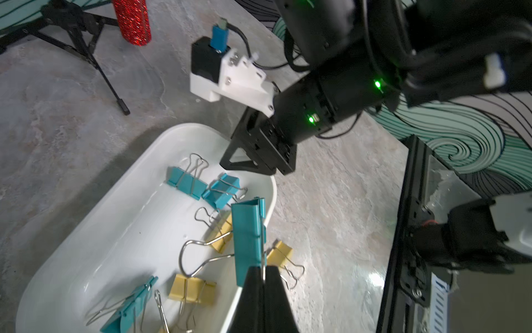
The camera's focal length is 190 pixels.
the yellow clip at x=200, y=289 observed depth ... 0.23 m.
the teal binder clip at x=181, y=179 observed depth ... 0.26 m.
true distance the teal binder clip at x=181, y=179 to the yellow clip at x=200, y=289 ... 0.13 m.
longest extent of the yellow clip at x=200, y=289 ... 0.05 m.
